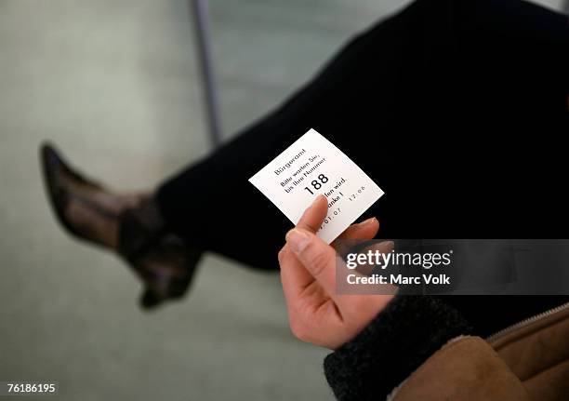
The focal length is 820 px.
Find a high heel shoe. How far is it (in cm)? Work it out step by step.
Position in the image: (122, 228)
Endpoints: (40, 155), (189, 286)
Apparent size = √((189 - 40)² + (286 - 155)²) = 198 px
True size ≈ 24.0 cm
Depth = focal length · true size / apparent size = 820 · 24.0 / 198 = 99.4 cm
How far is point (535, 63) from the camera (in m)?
0.793
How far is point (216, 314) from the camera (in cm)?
105.4
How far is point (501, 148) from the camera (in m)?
0.768
